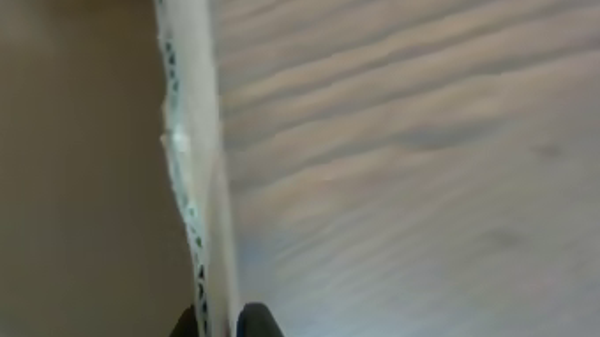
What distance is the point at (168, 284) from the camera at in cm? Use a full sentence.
The point at (168, 284) sits 18.2 cm from the camera.
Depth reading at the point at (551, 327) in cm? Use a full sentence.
Measured from the camera, the point at (551, 327) is 20.9 cm away.
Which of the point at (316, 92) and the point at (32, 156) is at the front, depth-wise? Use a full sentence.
In the comparison between the point at (316, 92) and the point at (32, 156), the closer to the camera is the point at (32, 156).
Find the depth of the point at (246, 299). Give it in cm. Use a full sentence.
The distance from the camera to the point at (246, 299) is 18.7 cm.
